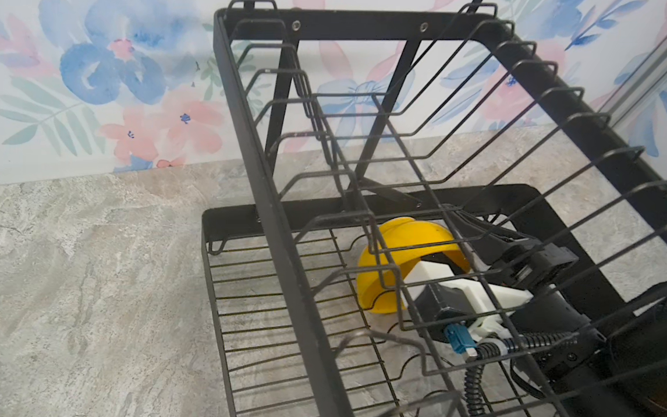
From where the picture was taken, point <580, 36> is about 67 cm away.
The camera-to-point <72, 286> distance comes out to 35 cm.
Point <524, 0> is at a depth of 58 cm.
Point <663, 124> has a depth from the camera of 79 cm.
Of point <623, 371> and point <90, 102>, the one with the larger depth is point <90, 102>.
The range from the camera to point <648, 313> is 25 cm.
